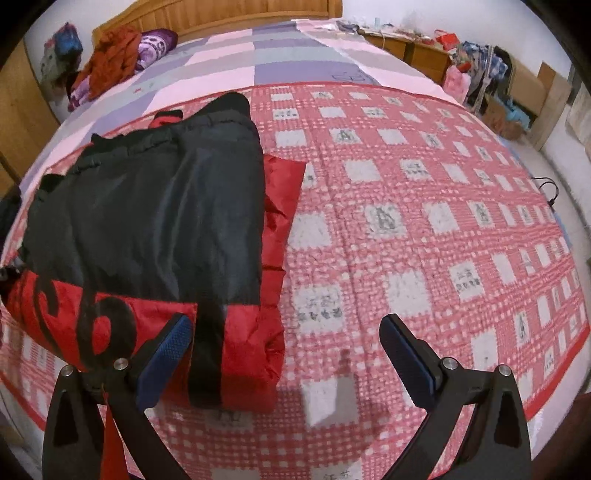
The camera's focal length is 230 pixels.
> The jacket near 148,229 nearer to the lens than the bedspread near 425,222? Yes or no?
yes
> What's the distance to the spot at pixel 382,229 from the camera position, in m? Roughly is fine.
0.20 m
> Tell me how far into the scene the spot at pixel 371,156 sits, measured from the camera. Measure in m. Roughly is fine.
0.26 m
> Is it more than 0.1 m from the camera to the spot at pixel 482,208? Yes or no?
yes
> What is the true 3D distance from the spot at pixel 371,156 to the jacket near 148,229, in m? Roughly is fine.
0.26 m
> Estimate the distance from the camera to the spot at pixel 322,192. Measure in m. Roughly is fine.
0.23 m
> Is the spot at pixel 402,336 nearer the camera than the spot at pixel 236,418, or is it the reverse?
the spot at pixel 402,336
